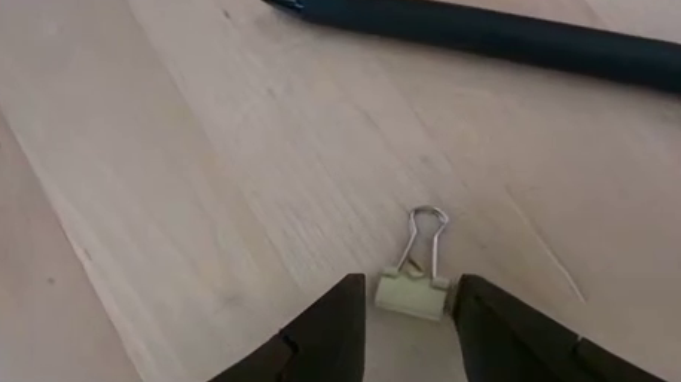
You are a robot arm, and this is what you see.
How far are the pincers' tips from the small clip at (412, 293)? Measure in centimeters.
1.0
